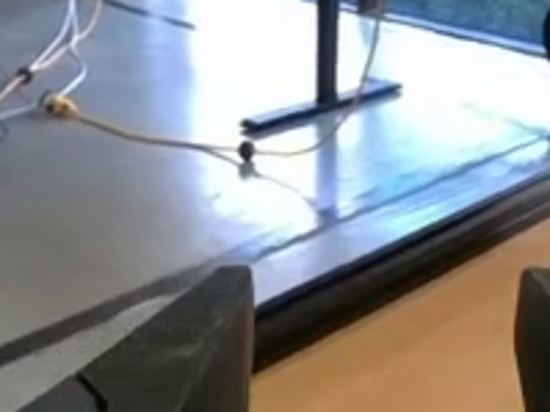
Measured in 3D, the distance from the surface at (34, 131) to the surface at (20, 51) is 0.85 m.
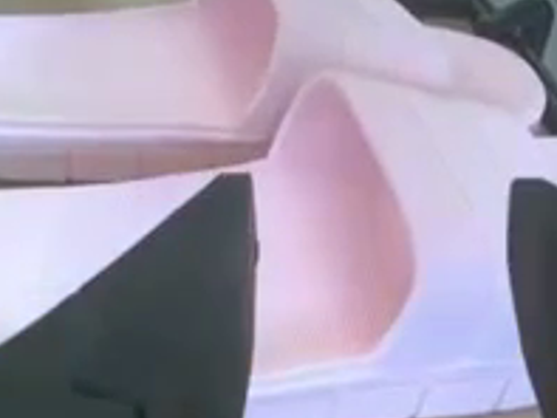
Measured in 3D, the distance from the surface at (270, 187) to the surface at (250, 159) is 0.03 m.
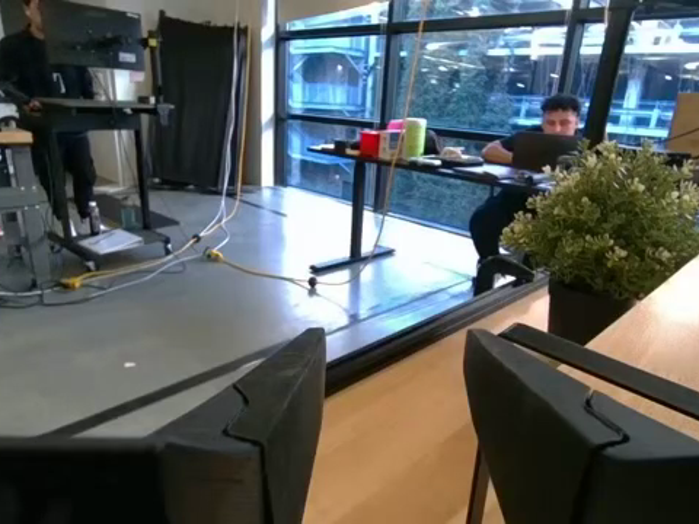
Measured in 3D, the distance from the surface at (108, 105) to the surface at (468, 431) is 3.15 m.
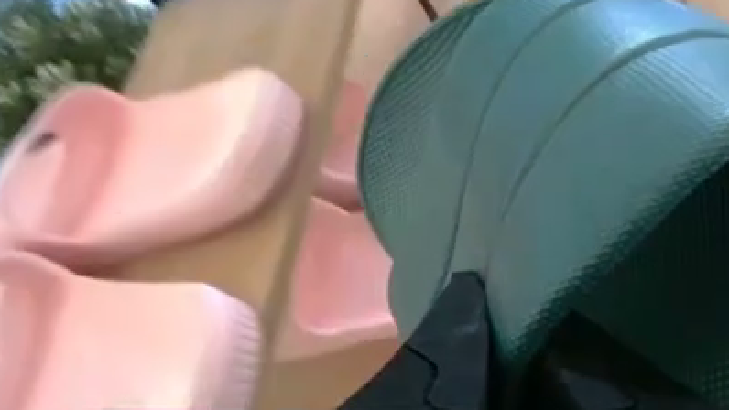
Measured in 3D, the distance from the surface at (308, 161) to the surface at (211, 226) is 0.06 m.
